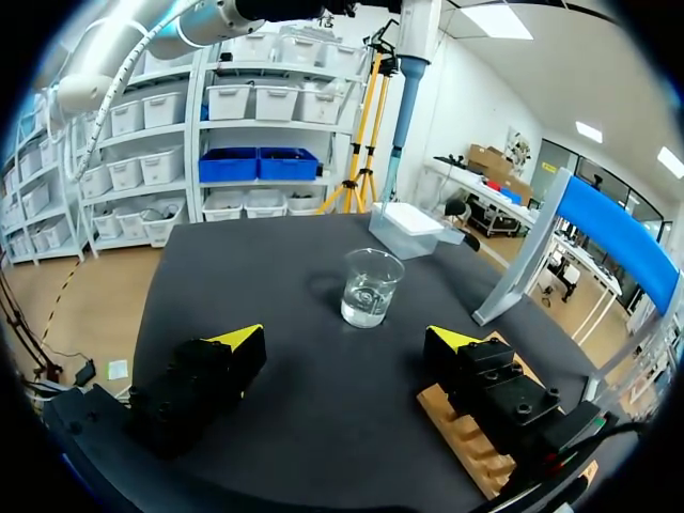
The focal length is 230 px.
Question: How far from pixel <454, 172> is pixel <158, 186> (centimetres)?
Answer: 255.0 centimetres

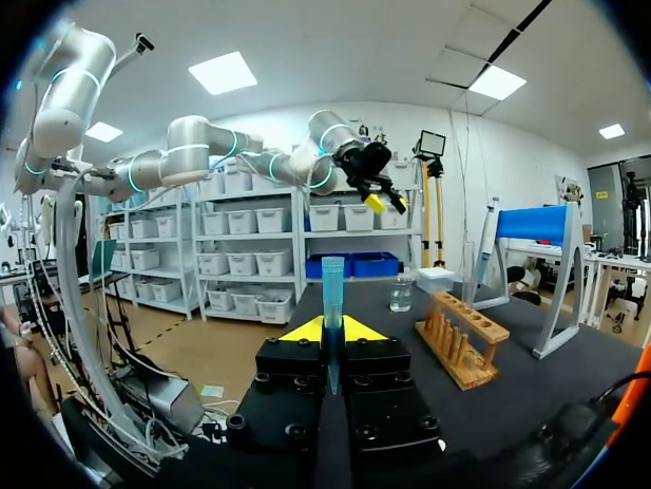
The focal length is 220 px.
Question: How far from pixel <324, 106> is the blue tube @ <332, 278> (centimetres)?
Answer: 296.1 centimetres

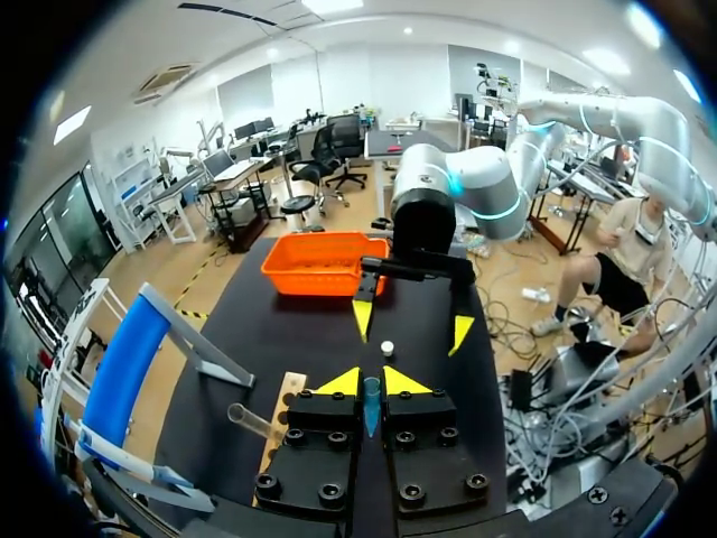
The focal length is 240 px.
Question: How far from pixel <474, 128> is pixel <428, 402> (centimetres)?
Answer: 485.3 centimetres

